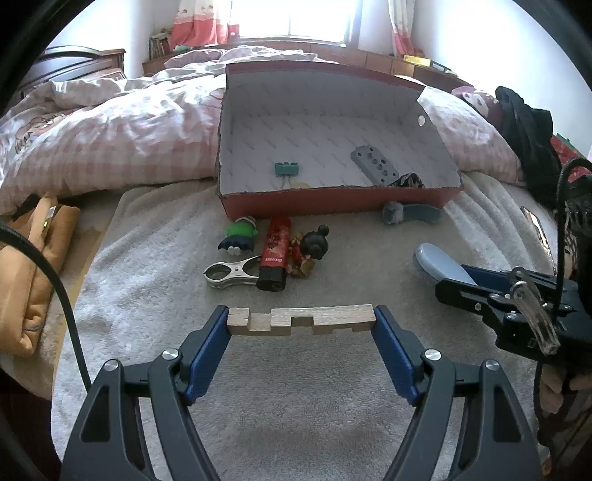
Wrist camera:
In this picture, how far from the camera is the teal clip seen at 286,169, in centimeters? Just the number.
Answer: 24
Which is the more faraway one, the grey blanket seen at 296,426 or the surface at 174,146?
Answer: surface at 174,146
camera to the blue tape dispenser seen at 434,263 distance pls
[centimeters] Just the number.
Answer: 15
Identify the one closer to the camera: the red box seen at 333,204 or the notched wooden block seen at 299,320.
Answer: notched wooden block
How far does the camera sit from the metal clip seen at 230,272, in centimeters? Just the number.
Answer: 17
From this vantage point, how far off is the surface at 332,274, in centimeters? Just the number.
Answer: 18
